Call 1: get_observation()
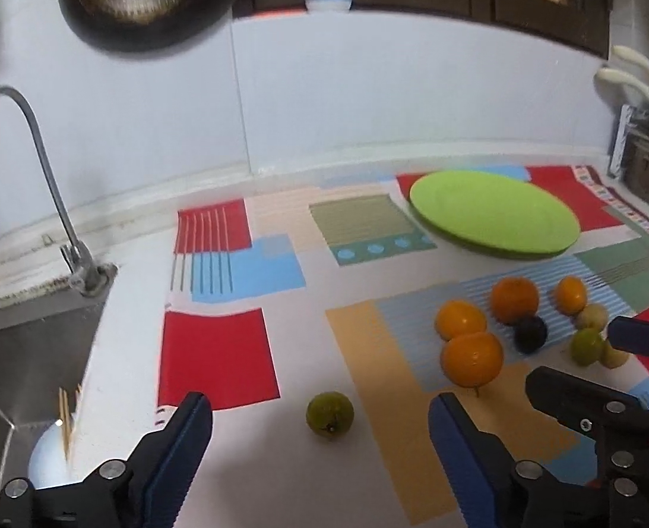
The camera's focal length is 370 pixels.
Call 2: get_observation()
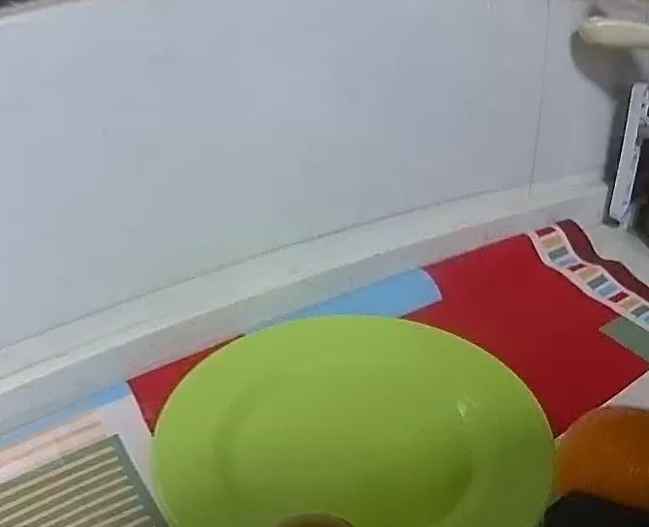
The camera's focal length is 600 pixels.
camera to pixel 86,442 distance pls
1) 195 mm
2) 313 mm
2
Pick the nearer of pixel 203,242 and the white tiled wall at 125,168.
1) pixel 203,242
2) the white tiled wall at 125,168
2
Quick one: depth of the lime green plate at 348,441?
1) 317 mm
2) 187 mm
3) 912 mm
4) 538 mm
1
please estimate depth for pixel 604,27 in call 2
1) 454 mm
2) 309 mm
1
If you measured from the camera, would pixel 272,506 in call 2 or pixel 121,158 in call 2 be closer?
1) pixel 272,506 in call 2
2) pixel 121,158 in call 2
1
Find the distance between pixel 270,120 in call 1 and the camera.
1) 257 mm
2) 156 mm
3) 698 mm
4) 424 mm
4
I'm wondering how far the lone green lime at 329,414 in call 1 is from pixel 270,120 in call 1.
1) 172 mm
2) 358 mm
2
